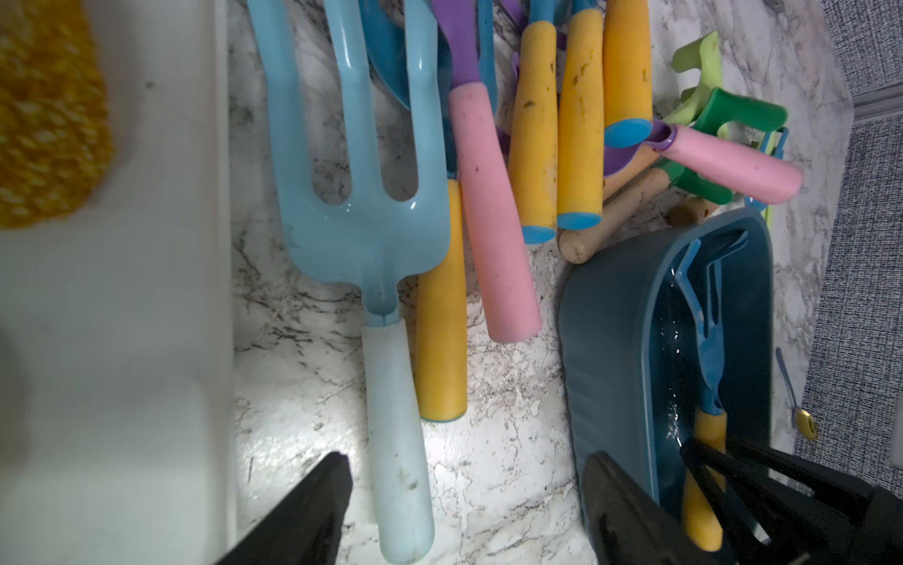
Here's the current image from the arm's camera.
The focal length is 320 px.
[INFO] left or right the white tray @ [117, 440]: left
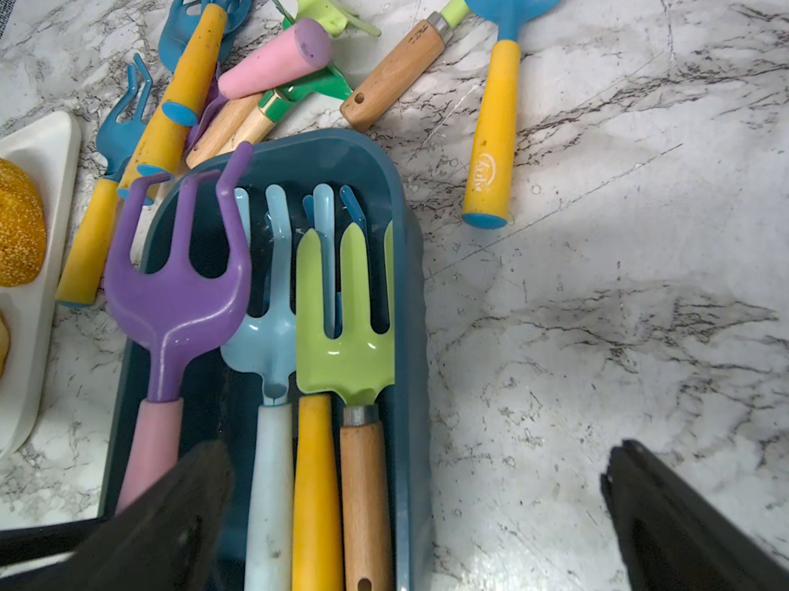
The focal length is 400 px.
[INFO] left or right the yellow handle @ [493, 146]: right
